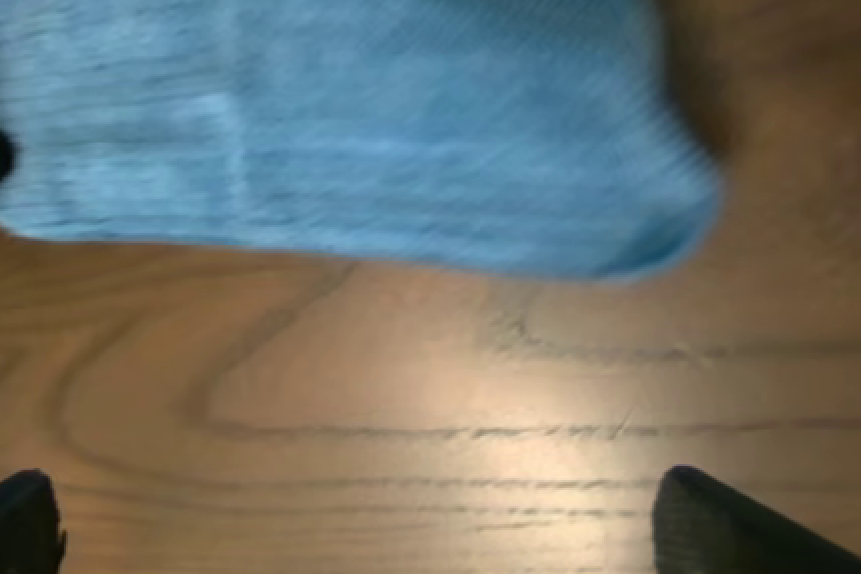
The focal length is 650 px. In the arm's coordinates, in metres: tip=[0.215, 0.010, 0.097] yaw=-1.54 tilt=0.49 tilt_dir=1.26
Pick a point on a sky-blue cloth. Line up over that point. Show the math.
Sky-blue cloth: pixel (363, 92)
Where the gripper would land: (522, 308)
Gap right in the image ≈ -0.049 m
Gap up in the image ≈ 0.062 m
Image right, in the arm's axes = (cos(yaw), sin(yaw)) = (cos(-1.54), sin(-1.54)) = (0.031, -1.000)
Image up, in the arm's axes = (-sin(yaw), cos(yaw)) = (1.000, 0.031)
Move = gap right × image right + gap up × image up = -0.049 × (0.031, -1.000) + 0.062 × (1.000, 0.031) = (0.060, 0.051) m
Goal = tip + move = (0.215, 0.010) + (0.060, 0.051) = (0.275, 0.061) m
Distance to move = √(0.060² + 0.051²) = 0.079 m
Lined up before moving (within 0.02 m)? 0.079 ≥ 0.02, so no
